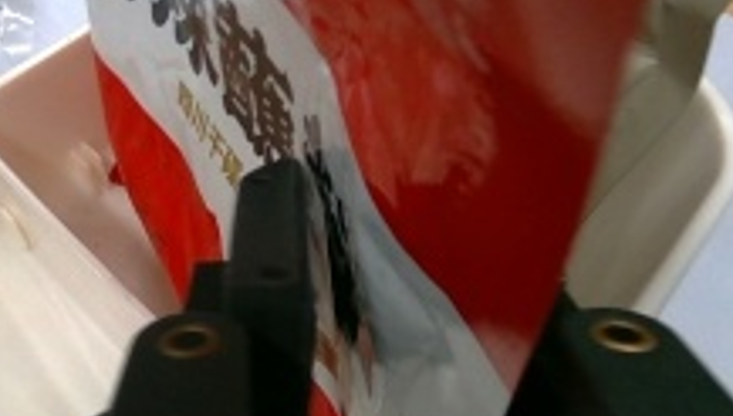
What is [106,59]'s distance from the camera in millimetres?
158

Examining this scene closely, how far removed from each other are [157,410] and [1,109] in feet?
0.46

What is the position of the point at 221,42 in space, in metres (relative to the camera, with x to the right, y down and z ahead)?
(-0.019, -0.022, 0.093)

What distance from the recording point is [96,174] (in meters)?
0.21

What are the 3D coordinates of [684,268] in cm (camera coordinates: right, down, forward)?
(5.1, 1.0, 12.4)

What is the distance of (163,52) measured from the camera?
0.14 meters

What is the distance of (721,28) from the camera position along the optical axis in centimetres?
28.7

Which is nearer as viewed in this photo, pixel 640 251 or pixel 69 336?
pixel 640 251

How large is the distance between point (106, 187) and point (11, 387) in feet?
0.20

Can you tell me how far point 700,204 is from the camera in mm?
128

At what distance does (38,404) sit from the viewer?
0.18 metres

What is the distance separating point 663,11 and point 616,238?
41 millimetres

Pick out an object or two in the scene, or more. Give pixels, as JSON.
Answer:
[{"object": "red-and-white pouch", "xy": [393, 49]}]

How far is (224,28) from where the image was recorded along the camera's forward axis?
90mm

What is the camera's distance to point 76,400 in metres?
0.18

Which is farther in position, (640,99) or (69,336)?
(69,336)

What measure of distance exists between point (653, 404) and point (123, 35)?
12.4 centimetres
